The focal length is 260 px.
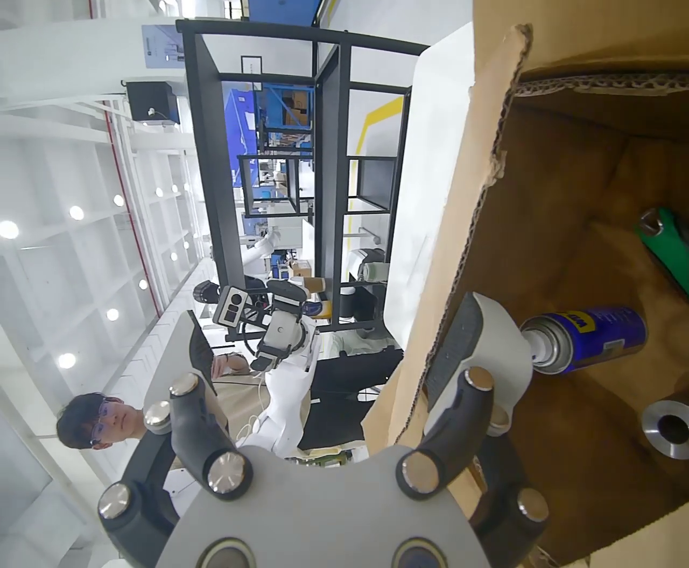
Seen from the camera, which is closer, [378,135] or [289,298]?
[289,298]

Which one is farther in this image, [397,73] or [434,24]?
[397,73]

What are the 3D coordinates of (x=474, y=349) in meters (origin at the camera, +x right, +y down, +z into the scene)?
(0.042, 0.018, 0.079)

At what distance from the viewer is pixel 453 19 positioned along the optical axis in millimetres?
1153

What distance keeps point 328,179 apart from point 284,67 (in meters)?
4.337

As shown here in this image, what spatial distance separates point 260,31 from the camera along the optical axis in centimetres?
52.0

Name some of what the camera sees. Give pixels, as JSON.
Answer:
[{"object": "spray can", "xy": [592, 335]}]

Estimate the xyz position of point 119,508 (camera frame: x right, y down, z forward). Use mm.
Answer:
(-53, 53, 61)

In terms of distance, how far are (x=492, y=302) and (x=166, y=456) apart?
11.9 centimetres

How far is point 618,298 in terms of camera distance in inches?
8.22

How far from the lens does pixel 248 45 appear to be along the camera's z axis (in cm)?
353.6

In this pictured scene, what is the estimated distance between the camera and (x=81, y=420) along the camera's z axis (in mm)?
808

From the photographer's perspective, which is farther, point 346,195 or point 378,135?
point 378,135

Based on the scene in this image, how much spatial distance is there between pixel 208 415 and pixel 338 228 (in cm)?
71.6

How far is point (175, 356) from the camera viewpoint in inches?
3.63

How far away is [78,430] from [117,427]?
0.107 meters

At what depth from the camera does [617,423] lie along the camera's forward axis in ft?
0.680

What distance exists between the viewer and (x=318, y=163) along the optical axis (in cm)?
97.5
